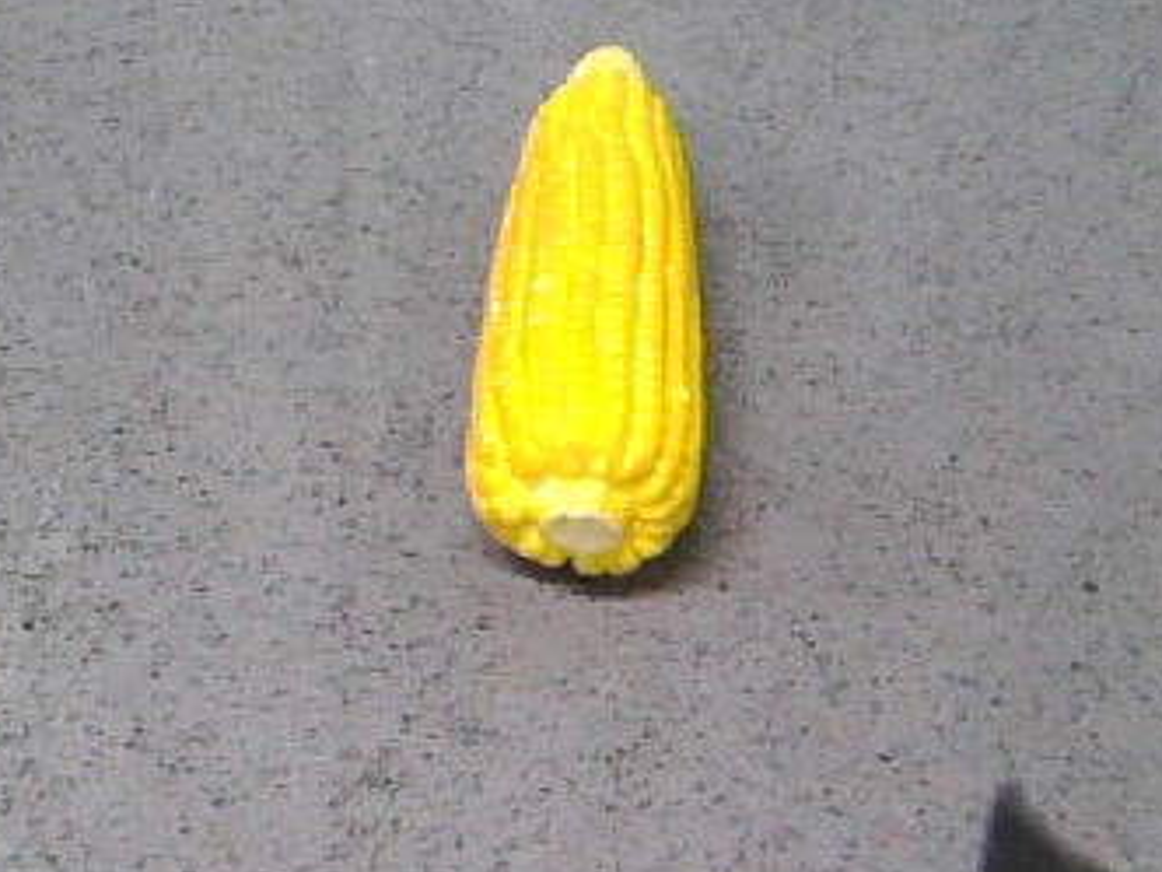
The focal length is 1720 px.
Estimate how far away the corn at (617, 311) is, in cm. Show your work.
Actual span: about 4.8 cm
Opposite edges: (488, 299), (701, 319)
Apparent span = sqrt((701 - 488)^2 + (319 - 299)^2) = 214 px
Depth = focal length * actual span / apparent span = 1720 * 4.8 / 214 = 38.6 cm
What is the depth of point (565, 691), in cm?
36.3
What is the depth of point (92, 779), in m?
0.341
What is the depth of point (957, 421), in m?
0.426
